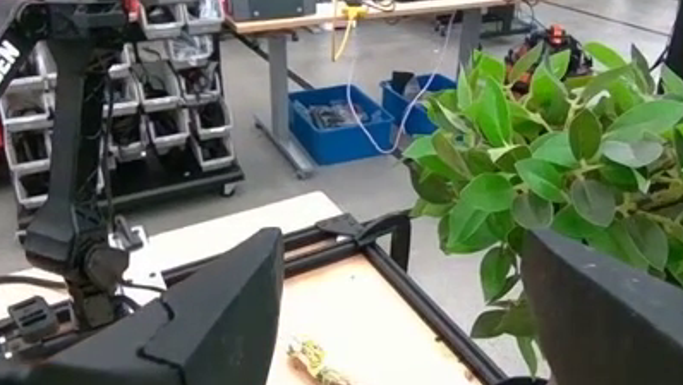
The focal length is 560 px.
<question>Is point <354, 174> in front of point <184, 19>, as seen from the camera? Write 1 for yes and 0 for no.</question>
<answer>0</answer>
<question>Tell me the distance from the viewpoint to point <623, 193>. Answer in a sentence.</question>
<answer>Judging by eye, point <623, 193> is 278 millimetres from the camera.</answer>
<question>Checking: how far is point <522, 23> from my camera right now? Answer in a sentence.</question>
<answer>The camera is separated from point <522, 23> by 4581 millimetres.</answer>
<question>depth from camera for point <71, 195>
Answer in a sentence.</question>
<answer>The depth of point <71, 195> is 605 millimetres.</answer>
